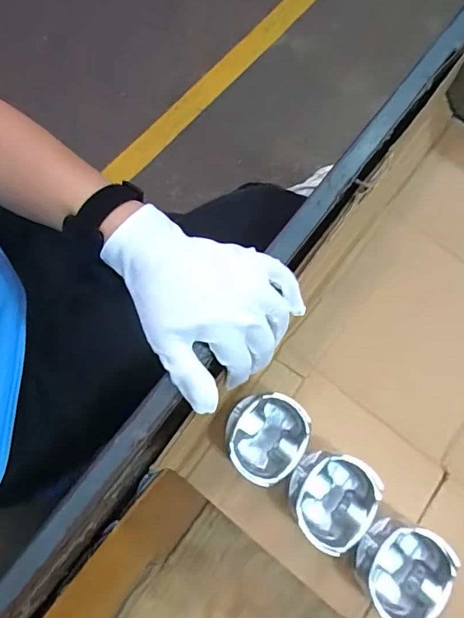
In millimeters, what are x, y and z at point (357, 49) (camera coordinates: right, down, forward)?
(371, -773, 1227)

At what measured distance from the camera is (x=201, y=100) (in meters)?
1.24

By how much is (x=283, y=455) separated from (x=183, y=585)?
24.3 cm

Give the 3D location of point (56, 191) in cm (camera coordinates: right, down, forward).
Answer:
(-14.0, -9.5, 33.4)

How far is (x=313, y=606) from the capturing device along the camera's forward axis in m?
0.53

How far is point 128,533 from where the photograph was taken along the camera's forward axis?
540 millimetres

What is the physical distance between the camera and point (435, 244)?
49.9 cm

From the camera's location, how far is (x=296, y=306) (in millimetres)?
370

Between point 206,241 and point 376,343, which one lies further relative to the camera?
point 376,343

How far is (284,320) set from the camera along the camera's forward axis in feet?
1.18

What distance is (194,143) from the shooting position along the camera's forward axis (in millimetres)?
1169

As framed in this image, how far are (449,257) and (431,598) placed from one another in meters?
0.32

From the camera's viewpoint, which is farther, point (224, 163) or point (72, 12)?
point (224, 163)

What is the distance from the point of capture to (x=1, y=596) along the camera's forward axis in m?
0.31

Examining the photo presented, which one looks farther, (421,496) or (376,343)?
(376,343)

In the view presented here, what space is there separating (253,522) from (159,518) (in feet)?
0.52

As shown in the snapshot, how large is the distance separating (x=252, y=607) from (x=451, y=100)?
63.4 centimetres

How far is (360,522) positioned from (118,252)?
1.009 feet

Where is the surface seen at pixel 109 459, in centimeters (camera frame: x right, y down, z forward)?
(-9.1, 10.9, 33.4)

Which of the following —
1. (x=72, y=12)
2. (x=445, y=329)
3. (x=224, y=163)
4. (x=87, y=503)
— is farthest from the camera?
(x=224, y=163)

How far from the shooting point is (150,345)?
329 mm

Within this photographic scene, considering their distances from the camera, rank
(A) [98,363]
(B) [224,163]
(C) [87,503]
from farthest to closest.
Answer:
1. (B) [224,163]
2. (A) [98,363]
3. (C) [87,503]

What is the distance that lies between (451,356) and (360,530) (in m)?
0.23
